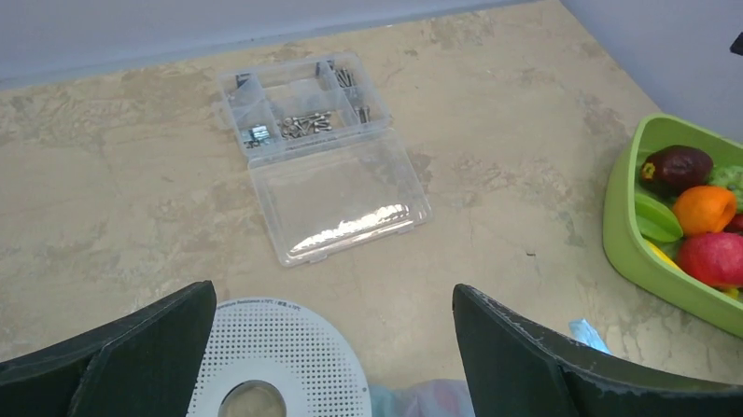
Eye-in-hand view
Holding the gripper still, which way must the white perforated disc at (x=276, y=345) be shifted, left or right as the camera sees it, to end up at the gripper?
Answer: Right
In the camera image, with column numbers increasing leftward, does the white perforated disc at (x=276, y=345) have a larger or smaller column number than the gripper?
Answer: Larger
